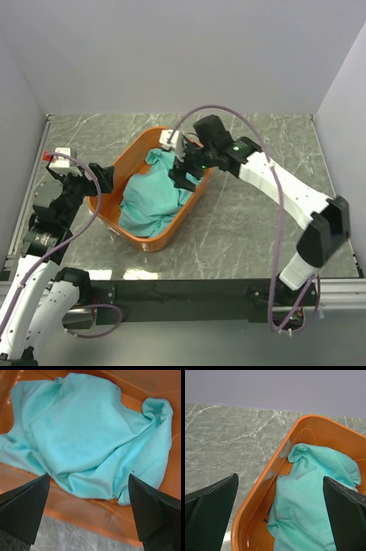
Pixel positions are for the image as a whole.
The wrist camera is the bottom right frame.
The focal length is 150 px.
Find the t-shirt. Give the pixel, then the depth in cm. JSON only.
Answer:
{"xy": [309, 498], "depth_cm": 34.9}

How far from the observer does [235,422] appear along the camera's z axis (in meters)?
0.553

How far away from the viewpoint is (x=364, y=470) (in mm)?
419

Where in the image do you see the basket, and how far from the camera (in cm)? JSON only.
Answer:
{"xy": [254, 494], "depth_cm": 24.7}

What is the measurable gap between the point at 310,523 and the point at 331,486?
226 mm

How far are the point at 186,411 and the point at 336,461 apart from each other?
1.752 ft

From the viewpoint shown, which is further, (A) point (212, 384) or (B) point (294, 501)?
(A) point (212, 384)

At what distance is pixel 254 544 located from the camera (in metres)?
0.324

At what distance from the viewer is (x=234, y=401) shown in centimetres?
58.7

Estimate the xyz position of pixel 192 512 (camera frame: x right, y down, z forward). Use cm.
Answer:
(-4.4, 2.8, 8.2)

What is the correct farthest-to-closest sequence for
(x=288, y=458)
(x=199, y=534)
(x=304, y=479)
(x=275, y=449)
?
(x=275, y=449) > (x=288, y=458) > (x=304, y=479) > (x=199, y=534)

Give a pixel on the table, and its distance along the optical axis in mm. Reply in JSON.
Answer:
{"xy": [222, 438], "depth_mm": 501}

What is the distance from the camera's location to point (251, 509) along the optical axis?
274mm

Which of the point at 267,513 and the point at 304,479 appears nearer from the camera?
the point at 267,513

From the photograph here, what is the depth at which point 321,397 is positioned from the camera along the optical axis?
0.619 metres

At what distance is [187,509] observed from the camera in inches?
3.06

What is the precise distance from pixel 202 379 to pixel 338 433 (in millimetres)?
479

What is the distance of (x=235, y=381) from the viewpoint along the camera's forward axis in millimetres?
527

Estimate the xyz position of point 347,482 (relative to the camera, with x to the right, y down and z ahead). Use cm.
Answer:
(21.1, 6.4, 41.7)

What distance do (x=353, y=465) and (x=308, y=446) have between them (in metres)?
0.140
